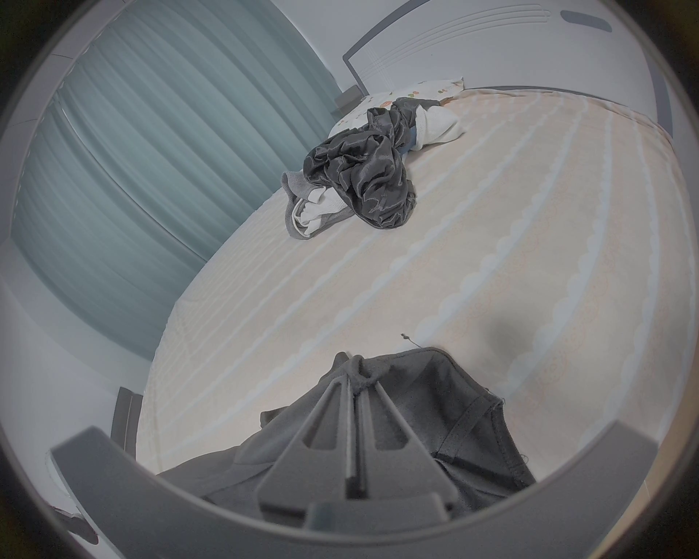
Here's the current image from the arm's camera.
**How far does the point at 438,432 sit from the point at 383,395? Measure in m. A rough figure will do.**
~0.08 m

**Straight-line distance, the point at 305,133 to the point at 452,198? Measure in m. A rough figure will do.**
~1.45 m

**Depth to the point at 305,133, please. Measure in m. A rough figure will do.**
~1.18 m

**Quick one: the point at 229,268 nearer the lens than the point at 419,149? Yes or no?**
no

